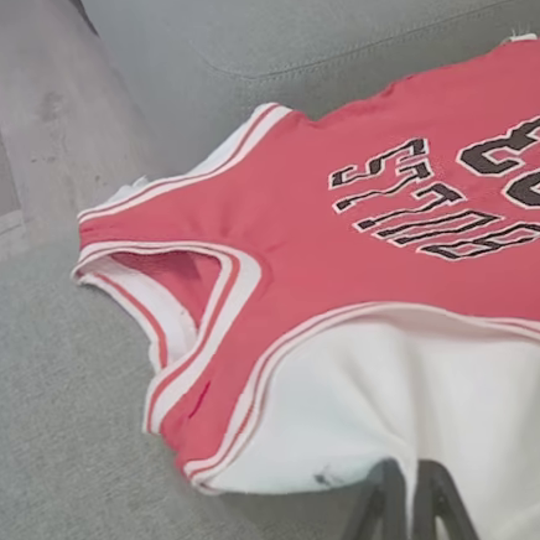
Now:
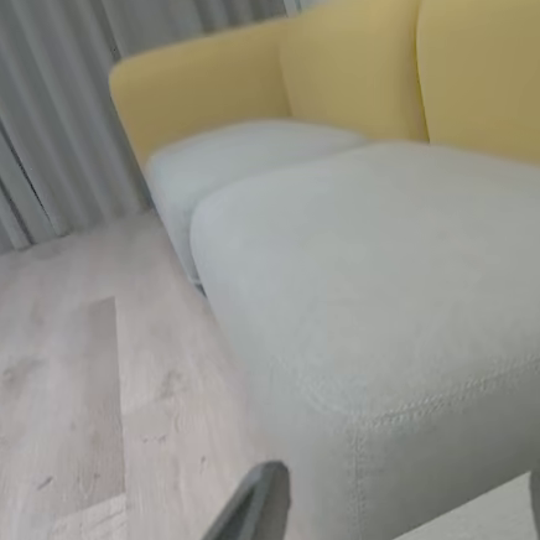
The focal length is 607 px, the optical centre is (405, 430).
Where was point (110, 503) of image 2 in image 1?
[7, 218]
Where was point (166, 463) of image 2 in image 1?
[60, 182]
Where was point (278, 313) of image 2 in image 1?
out of view
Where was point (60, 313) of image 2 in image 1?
out of view
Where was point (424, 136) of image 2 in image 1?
out of view
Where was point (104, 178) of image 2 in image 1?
out of view
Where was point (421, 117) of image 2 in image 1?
out of view
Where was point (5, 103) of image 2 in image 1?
out of view
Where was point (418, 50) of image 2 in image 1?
out of view
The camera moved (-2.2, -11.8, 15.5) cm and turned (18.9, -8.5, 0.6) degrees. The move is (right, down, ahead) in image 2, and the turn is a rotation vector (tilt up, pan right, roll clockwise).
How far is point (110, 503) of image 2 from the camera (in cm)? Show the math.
Match in image 1: (7, 218)
Lens distortion: too large to triangulate
Depth ≈ 104.2 cm
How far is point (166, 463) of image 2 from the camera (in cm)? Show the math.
Match in image 1: (60, 182)
Lens distortion: too large to triangulate
Depth ≈ 110.8 cm
